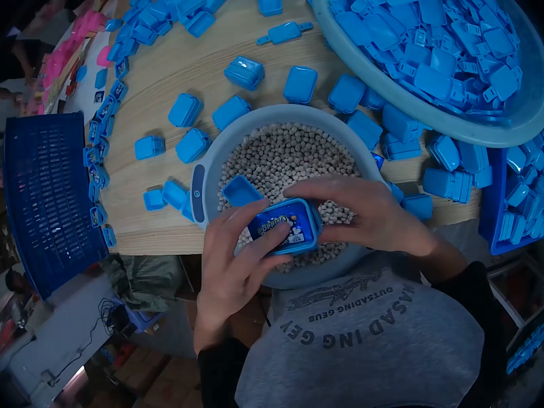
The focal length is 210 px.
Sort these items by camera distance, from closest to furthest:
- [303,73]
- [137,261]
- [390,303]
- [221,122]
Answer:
[390,303]
[303,73]
[221,122]
[137,261]

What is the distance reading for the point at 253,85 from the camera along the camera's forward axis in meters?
0.296

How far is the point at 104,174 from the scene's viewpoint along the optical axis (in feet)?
1.423

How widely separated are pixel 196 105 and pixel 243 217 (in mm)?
262

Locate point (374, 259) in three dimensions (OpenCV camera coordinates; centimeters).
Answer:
(14.0, 7.6, 25.4)

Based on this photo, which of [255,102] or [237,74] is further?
[255,102]

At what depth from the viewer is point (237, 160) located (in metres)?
0.315

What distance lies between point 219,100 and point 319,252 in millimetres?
317

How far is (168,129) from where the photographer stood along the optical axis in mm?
372

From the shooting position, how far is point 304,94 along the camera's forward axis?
0.899 ft

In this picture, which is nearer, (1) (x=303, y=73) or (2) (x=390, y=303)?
(2) (x=390, y=303)

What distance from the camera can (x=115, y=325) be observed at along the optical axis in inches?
41.07

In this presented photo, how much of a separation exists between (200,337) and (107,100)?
0.586 metres

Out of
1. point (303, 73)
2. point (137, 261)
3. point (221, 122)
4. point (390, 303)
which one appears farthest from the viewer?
point (137, 261)

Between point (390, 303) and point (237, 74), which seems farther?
point (237, 74)

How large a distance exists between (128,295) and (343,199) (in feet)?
3.805

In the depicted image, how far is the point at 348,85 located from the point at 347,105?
0.100 feet

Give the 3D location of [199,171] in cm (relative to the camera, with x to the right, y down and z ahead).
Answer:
(-10.5, -4.7, 28.6)

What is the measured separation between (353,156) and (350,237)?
0.434ft

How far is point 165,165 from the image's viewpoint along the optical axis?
394mm

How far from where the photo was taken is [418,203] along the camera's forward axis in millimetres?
270

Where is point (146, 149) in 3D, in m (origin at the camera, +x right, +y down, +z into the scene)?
(-0.243, -0.108, 0.344)

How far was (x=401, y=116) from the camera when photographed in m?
0.218
